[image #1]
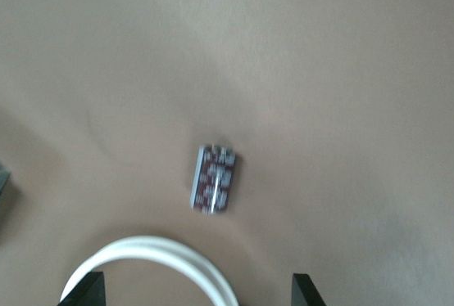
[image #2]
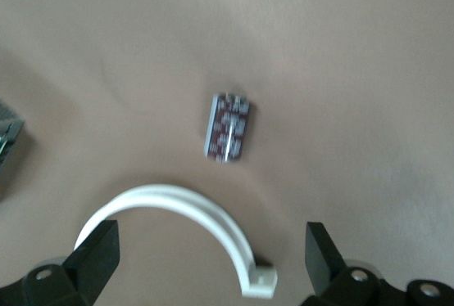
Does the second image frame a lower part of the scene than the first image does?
yes
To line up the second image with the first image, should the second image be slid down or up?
down
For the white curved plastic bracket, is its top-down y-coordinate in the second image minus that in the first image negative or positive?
negative
